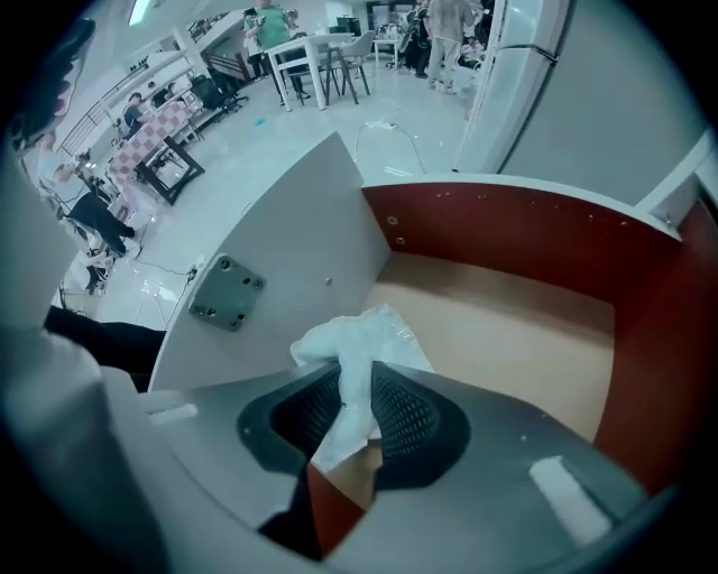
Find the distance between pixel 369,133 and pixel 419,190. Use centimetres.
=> About 133.9 centimetres.
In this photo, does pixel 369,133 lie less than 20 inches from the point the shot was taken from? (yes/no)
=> No.
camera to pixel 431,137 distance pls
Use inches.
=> About 37.3 inches.
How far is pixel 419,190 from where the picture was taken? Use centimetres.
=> About 12.4 centimetres.
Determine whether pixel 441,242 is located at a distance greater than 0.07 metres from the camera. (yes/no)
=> Yes.
